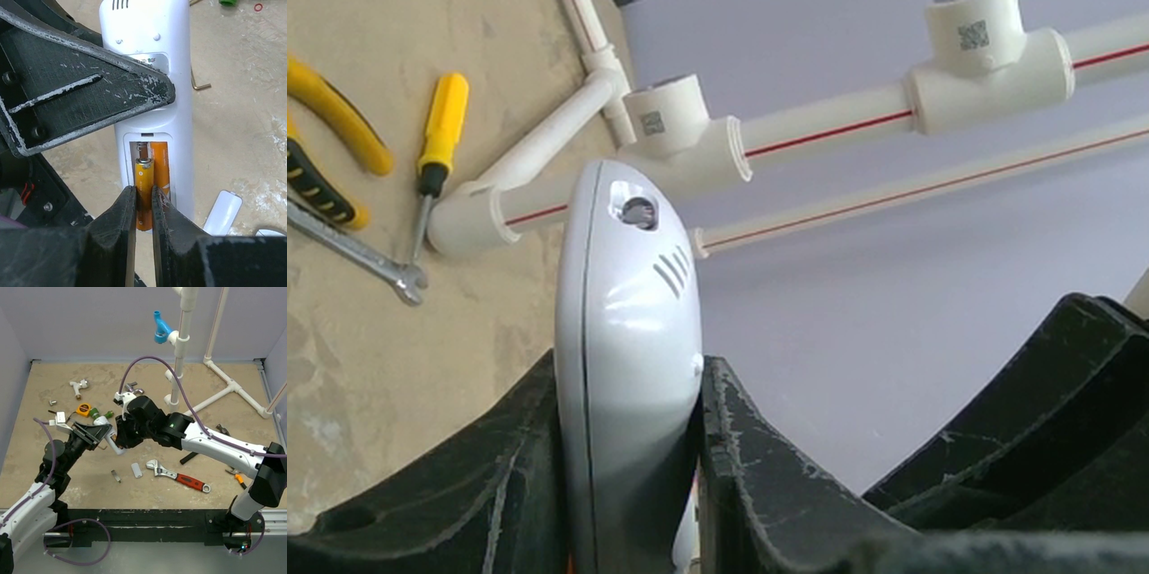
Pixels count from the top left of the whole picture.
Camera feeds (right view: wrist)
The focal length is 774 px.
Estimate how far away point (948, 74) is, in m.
0.333
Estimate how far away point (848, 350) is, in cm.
83.4
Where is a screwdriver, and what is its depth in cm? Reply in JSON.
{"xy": [436, 137], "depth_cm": 44.8}
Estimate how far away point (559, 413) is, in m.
0.109
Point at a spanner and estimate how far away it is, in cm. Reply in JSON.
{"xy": [313, 221], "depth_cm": 34.7}
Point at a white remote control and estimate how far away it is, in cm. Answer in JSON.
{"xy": [625, 345], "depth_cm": 9.8}
